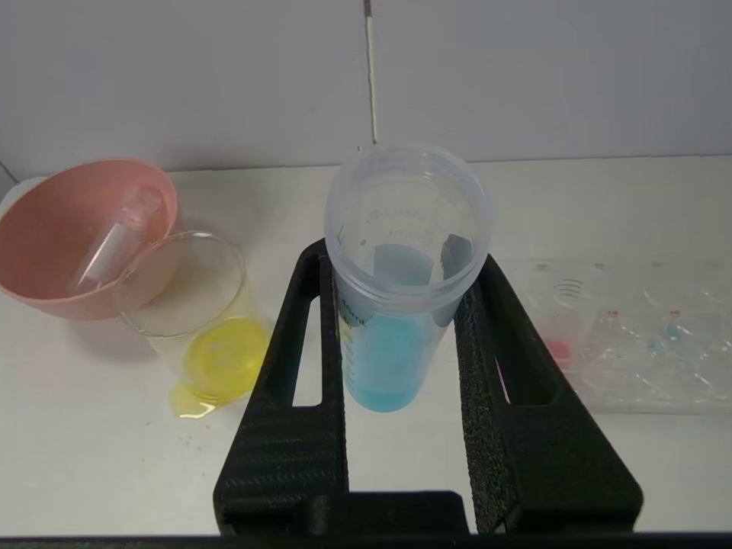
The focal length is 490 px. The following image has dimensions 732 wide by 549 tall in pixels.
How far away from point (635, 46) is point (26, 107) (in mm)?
544

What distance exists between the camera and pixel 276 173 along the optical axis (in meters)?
0.510

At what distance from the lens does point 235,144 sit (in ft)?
1.602

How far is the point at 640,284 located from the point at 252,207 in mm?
352

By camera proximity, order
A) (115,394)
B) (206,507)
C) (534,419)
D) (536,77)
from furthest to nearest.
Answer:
(536,77), (115,394), (206,507), (534,419)

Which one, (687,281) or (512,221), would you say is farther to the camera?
(512,221)

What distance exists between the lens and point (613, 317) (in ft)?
1.265

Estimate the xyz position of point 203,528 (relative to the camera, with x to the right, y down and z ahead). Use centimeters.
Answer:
(-10.7, 16.8, 32.1)

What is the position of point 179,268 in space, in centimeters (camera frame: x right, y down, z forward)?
(-13.6, -0.5, 35.4)

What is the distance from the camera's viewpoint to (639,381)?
0.352 metres

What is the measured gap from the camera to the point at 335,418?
0.078 metres

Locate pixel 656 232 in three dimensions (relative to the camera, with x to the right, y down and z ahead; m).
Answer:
(0.257, -0.038, 0.439)

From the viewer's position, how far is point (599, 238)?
44.0 cm

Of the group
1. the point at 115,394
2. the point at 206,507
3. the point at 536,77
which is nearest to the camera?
the point at 206,507

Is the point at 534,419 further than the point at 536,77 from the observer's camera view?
No

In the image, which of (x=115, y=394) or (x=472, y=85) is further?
(x=472, y=85)

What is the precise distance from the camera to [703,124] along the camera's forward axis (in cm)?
45.8

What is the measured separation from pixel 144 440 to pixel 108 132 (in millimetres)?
304

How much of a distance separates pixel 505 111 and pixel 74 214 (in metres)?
0.401

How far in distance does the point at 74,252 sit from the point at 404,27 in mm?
346

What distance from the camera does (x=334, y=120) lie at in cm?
46.4

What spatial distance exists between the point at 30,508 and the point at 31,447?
0.044 metres

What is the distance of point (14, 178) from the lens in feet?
1.750
